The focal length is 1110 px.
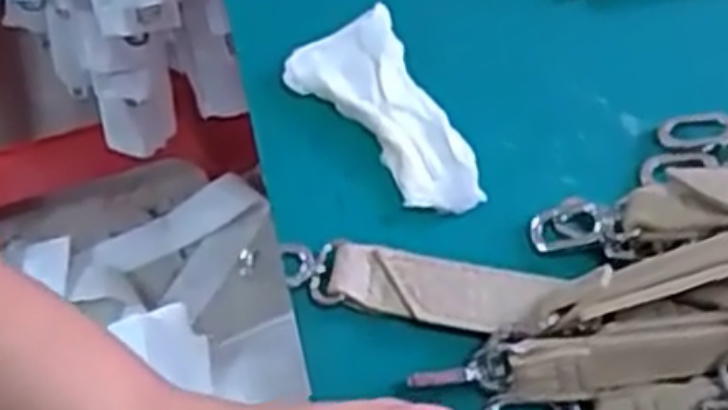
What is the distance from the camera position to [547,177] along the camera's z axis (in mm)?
427

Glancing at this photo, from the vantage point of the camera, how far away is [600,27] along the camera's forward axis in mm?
456

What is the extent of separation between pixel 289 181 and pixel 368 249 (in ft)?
0.167

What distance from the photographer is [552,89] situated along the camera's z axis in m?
0.441

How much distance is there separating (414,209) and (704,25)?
5.66 inches

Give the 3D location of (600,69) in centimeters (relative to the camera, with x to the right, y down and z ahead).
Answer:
(9.5, -5.5, 44.5)

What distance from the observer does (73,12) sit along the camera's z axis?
0.714 m

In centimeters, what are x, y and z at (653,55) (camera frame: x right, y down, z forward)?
(11.7, -6.1, 44.6)

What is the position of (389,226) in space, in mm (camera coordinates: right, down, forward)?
(10, 8, 421)

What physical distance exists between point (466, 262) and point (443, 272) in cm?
1.0

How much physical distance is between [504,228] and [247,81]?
129 mm

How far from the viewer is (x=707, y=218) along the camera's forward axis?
375mm

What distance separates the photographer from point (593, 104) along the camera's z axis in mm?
438

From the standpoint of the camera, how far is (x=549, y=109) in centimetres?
43.8

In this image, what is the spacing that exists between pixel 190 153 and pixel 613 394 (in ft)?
2.875

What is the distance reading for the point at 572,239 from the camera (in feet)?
1.342

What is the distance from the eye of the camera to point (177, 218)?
4.119 ft

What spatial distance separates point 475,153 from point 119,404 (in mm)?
192
